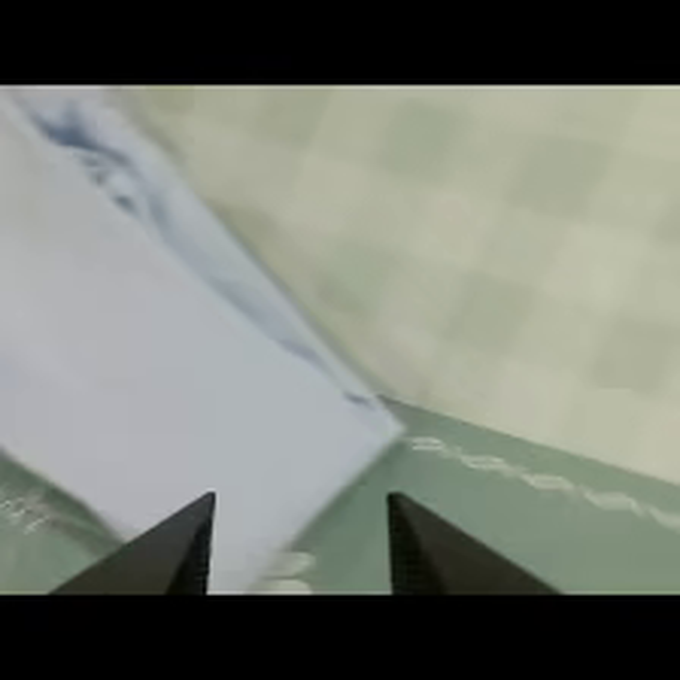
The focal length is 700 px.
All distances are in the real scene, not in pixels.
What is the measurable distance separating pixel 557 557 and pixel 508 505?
0.121 ft

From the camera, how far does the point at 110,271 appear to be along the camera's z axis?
0.425m

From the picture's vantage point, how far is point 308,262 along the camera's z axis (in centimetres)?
41.0

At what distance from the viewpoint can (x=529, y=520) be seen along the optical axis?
381 millimetres

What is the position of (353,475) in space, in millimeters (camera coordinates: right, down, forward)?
(34, 57, 408)

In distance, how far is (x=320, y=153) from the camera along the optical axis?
0.404 m

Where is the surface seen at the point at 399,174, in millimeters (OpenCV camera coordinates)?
(58, -114, 390)

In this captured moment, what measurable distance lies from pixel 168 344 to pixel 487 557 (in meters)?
0.307

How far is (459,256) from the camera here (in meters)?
0.383

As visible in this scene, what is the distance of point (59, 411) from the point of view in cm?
44.1

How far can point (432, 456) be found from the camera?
39.4 centimetres

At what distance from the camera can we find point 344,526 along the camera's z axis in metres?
0.411

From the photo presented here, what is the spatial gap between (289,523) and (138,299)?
0.541 ft

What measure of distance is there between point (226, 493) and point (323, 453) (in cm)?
6.6

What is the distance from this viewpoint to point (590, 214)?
1.186 feet

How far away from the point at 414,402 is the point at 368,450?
39 millimetres

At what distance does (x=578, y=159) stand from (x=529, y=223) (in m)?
0.039

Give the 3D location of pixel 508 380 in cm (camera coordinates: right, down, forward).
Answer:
(11.6, 0.2, 38.0)
